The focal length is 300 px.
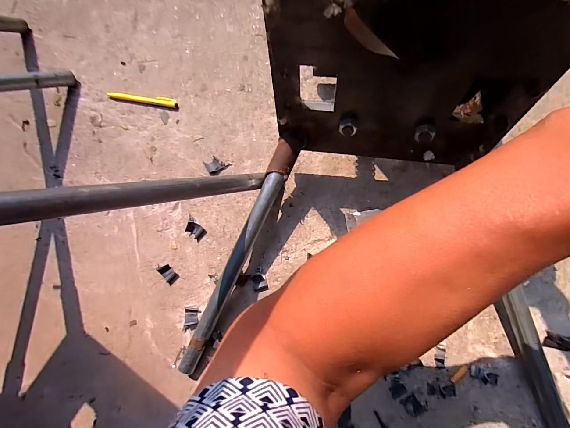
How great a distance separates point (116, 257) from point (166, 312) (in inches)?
4.85

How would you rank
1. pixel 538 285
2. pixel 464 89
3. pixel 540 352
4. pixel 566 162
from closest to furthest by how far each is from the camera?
pixel 566 162
pixel 464 89
pixel 540 352
pixel 538 285

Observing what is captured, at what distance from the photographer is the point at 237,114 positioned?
496mm

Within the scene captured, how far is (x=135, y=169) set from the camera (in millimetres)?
505

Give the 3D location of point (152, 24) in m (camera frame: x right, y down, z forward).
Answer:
(-0.234, -0.333, 0.525)

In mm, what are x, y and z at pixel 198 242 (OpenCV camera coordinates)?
(-140, 47, 484)

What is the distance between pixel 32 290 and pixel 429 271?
0.611 metres

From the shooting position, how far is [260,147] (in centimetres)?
48.8

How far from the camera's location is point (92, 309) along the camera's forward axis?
0.491m

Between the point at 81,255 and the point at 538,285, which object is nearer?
the point at 538,285

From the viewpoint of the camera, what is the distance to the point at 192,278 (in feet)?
1.575

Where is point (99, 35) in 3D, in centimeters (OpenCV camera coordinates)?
(-33.2, -32.1, 53.5)

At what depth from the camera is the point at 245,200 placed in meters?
0.483

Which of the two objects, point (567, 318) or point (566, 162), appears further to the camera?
point (567, 318)

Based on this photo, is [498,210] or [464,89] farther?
[464,89]

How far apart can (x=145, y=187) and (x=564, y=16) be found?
373 millimetres

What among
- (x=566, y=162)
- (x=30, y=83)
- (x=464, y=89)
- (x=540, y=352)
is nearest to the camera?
(x=566, y=162)

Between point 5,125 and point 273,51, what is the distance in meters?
0.544

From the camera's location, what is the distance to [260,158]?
0.486 m

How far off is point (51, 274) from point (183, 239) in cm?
23.5

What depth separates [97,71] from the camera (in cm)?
52.9

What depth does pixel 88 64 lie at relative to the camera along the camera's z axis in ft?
1.742

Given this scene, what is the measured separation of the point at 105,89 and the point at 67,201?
383 millimetres
